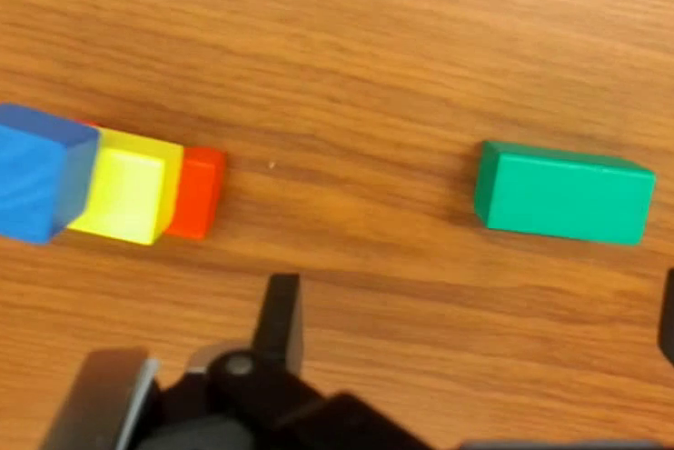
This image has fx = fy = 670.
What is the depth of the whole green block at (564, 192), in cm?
26.2
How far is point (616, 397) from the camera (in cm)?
31.6
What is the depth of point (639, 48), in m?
0.272
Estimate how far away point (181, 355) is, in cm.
30.2
